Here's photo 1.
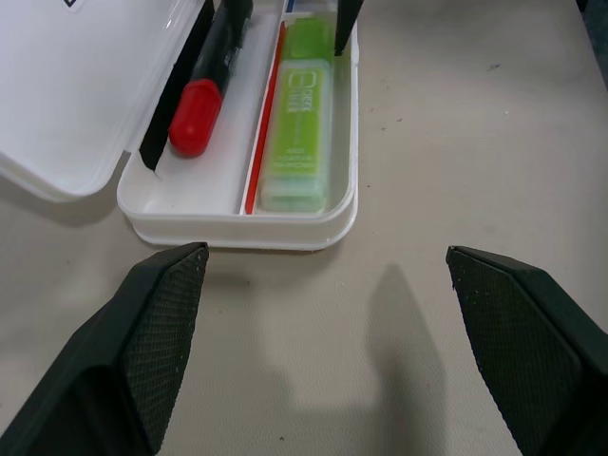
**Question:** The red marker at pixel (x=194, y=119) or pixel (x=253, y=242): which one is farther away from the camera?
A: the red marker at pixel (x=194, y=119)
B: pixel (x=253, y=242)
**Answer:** A

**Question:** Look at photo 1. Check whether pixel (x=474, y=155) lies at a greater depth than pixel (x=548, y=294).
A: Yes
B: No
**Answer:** A

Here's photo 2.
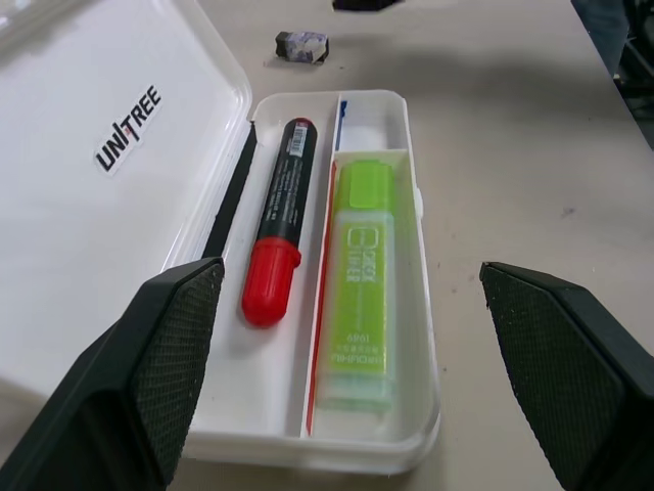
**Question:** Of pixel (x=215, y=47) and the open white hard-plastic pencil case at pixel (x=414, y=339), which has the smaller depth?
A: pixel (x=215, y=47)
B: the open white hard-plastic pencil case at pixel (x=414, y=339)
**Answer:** B

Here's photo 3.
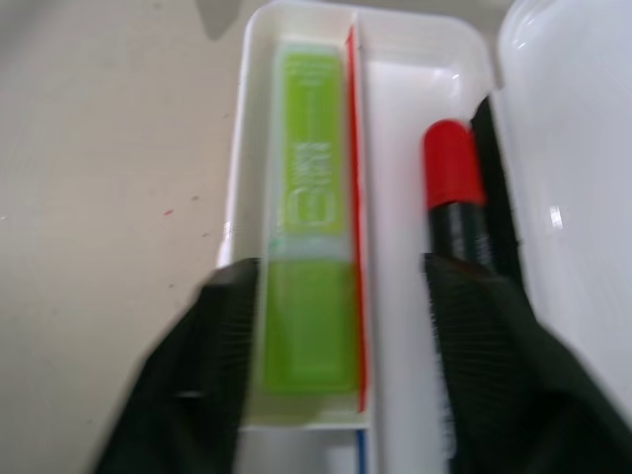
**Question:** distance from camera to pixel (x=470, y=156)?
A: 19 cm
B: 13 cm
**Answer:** B

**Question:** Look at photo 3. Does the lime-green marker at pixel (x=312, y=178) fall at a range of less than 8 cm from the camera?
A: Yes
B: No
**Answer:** B

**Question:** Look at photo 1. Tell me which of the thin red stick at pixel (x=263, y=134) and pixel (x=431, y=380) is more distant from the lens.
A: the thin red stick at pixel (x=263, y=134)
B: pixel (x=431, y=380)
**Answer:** A

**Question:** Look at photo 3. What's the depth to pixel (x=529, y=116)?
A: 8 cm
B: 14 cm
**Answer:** B

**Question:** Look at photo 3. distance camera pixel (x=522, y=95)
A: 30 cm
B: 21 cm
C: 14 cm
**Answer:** C

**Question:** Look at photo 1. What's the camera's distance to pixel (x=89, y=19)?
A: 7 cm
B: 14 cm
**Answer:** B

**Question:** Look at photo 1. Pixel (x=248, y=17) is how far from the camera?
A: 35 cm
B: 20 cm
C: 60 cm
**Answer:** B

